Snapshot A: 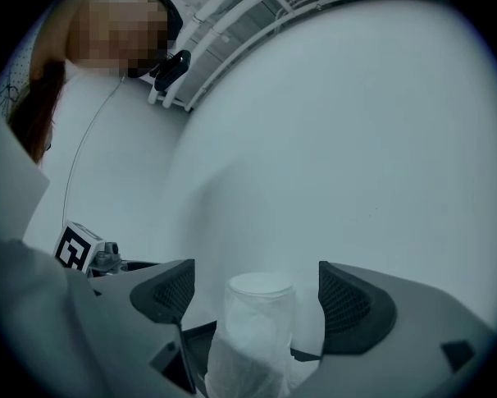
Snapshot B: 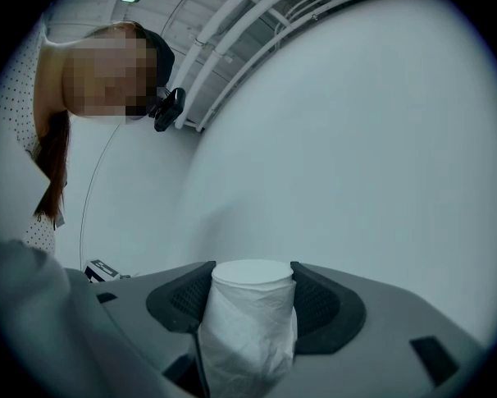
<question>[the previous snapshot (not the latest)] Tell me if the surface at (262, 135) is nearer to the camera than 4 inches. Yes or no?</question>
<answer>no</answer>
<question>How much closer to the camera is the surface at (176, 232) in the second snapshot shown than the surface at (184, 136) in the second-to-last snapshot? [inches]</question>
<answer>6.2 inches</answer>
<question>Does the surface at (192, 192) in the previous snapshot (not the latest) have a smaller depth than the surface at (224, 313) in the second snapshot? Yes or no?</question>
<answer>no</answer>
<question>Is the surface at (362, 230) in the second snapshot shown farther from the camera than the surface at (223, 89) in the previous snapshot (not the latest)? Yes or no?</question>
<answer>no</answer>
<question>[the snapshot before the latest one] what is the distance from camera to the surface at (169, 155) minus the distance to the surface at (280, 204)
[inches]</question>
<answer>~37.4 inches</answer>
